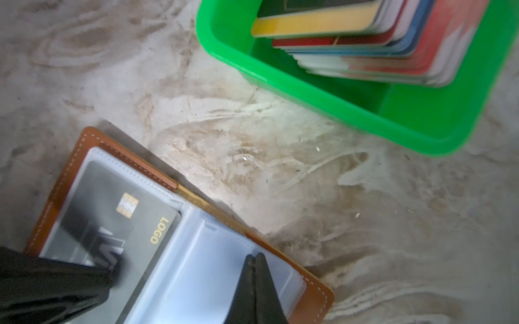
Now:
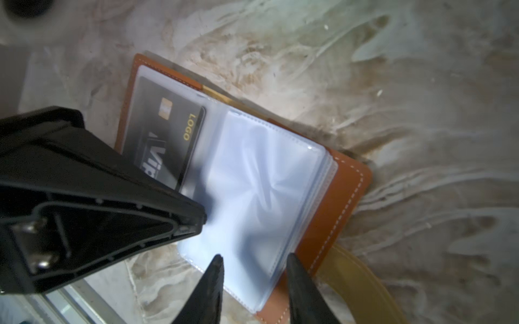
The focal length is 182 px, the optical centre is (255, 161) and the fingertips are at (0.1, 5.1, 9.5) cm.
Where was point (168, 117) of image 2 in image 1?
[130, 216]
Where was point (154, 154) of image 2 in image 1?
[105, 253]
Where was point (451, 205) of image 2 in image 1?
[404, 312]
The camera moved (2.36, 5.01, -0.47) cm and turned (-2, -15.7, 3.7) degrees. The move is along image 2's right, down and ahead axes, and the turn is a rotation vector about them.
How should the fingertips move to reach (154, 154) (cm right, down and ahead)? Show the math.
In image 1: (105, 253)
Lens distortion: small
Without the rotation = (105, 253) rotated by (2, 15.7, -3.7) degrees = (181, 238)
Parallax in y = 238 - 154 = 84 px
Pixels from centre = 238 - 161 = 77 px
Depth = (focal length × move down - pixels from centre × move ahead) / parallax = (182 × 5.01 - 77 × (-0.47)) / 84 = (911.82 - (-36.19)) / 84 = 948.01 / 84 = 11.3 cm
Right of the camera = (x - centre x) × depth / focal length = (154 - 255) × 11.3 / 182 = -6.3 cm
Down from the camera = (y - centre y) × depth / focal length = (154 - 161) × 11.3 / 182 = -0.4 cm
From the fingertips = (right, down, depth) - fingertips = (-6.3, -0.4, 11.3) - (0.1, 5.1, 9.5) = (-6.4, -5.5, 1.8) cm
Between the fingers? no
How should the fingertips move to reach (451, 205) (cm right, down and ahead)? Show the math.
In image 1: (404, 312)
Lens distortion: small
Without the rotation = (404, 312) rotated by (2, 15.7, -3.7) degrees = (521, 337)
Parallax in y = 337 - 205 = 132 px
Pixels from centre = 337 - 161 = 176 px
Depth = (focal length × move down - pixels from centre × move ahead) / parallax = (182 × 5.01 - 176 × (-0.47)) / 132 = (911.82 - (-82.72)) / 132 = 994.54 / 132 = 7.5 cm
Right of the camera = (x - centre x) × depth / focal length = (451 - 255) × 7.5 / 182 = 8.1 cm
Down from the camera = (y - centre y) × depth / focal length = (205 - 161) × 7.5 / 182 = 1.8 cm
From the fingertips = (right, down, depth) - fingertips = (8.1, 1.8, 7.5) - (0.1, 5.1, 9.5) = (8.0, -3.3, -2.0) cm
Between the fingers? no
